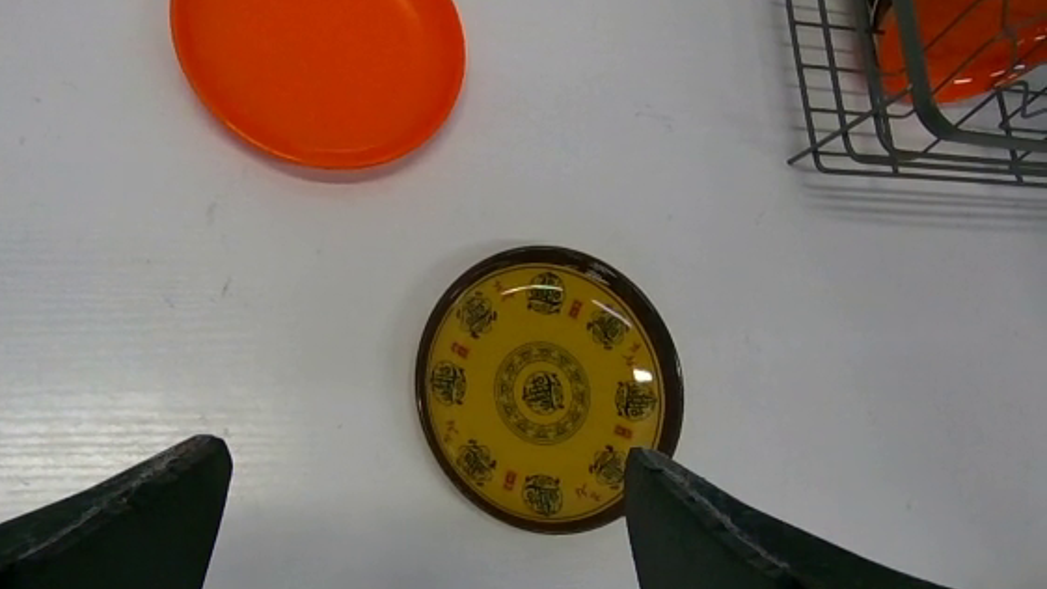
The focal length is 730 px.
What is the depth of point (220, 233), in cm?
35.9
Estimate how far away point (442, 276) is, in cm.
38.9
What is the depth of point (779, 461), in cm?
43.2
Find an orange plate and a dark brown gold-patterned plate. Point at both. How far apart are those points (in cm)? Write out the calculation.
Orange plate: pixel (315, 30), depth ≈ 38.5 cm
Dark brown gold-patterned plate: pixel (548, 360), depth ≈ 39.5 cm
Gap across the image ≈ 21.4 cm
Depth gap = 39.5 − 38.5 = 1.0 cm
Straight-line distance = √(gap across the image² + depth gap²) = √(21.4² + 1.0²) = 21.4 cm
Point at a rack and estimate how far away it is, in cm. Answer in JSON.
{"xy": [986, 138], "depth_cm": 37.5}
